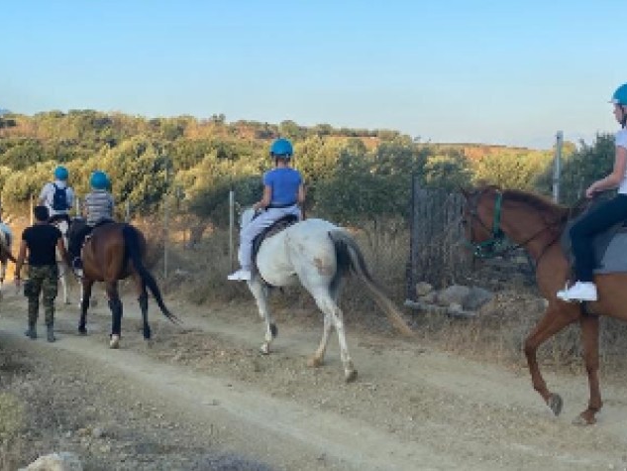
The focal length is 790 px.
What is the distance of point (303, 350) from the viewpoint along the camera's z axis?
442 inches

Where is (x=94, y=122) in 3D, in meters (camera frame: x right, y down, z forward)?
(-19.93, -10.29, 72.81)

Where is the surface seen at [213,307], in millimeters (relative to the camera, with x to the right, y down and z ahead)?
(-1944, 1405, 15490)

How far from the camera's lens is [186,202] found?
28.5 metres

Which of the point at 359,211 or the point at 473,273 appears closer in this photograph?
the point at 473,273

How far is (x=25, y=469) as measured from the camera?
17.6 ft

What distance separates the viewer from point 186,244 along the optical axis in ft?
71.6

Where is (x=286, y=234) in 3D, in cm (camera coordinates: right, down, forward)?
(-34, -1, 1017)

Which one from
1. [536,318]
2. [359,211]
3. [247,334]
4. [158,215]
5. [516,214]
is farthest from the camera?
[158,215]

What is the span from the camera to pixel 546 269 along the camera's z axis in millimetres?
7843

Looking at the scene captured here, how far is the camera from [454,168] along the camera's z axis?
22.2m

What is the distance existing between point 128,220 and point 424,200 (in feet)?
37.4

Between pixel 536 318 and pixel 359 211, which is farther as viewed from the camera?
pixel 359 211

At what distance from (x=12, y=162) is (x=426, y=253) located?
40.6m

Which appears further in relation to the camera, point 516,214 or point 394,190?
point 394,190

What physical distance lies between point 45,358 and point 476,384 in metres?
5.78

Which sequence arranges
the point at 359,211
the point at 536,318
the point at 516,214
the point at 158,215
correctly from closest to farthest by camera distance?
the point at 516,214 → the point at 536,318 → the point at 359,211 → the point at 158,215

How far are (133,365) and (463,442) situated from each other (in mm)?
4883

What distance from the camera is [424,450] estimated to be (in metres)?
6.81

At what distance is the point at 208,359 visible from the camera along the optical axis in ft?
34.3

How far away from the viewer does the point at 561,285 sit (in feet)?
25.1

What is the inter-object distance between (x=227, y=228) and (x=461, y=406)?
56.6ft

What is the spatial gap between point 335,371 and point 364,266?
1.34 m
